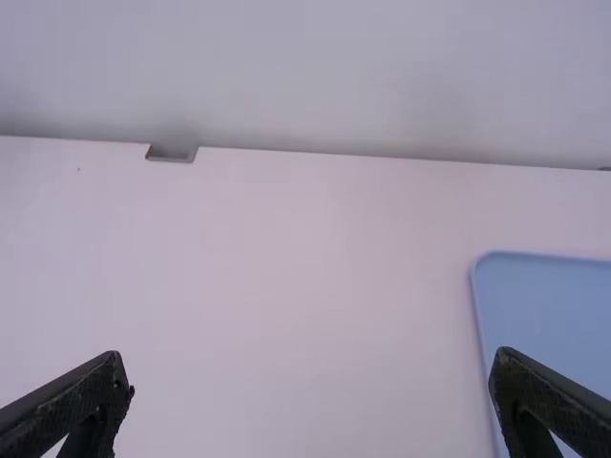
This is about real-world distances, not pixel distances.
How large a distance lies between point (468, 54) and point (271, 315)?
1.111ft

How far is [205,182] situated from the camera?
0.457m

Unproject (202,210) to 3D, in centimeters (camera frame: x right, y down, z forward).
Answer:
(-12.0, -2.7, 43.3)

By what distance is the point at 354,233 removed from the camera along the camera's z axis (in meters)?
0.417

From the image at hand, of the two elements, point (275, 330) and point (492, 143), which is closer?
point (275, 330)

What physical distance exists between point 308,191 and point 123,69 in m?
0.261

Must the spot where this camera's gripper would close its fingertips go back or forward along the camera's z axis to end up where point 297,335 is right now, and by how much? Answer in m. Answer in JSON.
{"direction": "forward", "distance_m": 0.256}

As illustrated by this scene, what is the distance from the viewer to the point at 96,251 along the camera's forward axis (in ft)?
1.315

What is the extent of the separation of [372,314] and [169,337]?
0.194 m

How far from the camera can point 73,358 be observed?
0.337m

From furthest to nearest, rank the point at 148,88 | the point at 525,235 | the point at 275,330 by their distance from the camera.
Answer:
the point at 148,88 → the point at 525,235 → the point at 275,330

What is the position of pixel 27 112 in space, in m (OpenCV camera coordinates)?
(-0.376, -0.163, 0.498)

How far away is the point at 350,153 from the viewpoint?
51.4 centimetres

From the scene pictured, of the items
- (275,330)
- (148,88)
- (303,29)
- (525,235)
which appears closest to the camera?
(275,330)

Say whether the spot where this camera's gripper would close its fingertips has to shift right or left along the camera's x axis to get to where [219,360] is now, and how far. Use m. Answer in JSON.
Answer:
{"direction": "left", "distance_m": 0.080}

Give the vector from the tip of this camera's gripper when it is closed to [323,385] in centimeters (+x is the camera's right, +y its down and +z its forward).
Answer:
(1.4, 9.8, 23.0)

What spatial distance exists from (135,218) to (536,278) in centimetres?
44.0

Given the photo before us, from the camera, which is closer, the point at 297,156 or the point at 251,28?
the point at 251,28

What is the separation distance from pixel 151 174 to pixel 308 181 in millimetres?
196

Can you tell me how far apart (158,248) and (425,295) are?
284mm

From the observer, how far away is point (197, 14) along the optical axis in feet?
1.252

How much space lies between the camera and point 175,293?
1.226 ft

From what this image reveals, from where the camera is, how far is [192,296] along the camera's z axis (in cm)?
37.2

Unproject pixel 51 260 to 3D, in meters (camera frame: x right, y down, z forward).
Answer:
(-0.271, 0.029, 0.393)

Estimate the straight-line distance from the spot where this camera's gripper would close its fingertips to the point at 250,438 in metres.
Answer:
0.250

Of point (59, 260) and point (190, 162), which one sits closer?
point (59, 260)

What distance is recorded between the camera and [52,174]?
0.465m
